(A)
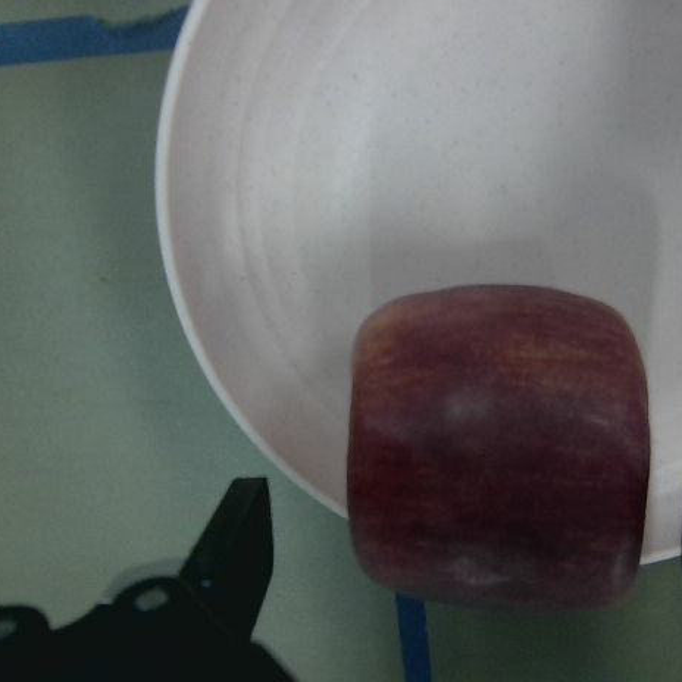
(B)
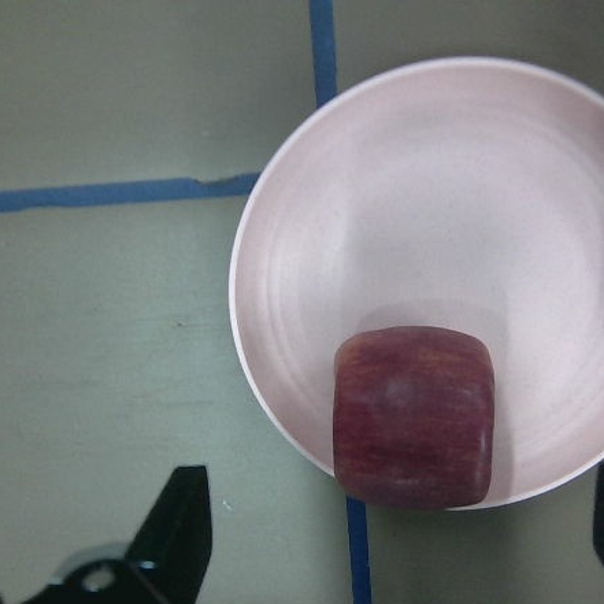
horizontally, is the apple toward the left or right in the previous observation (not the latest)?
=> Right
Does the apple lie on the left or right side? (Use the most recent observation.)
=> Right
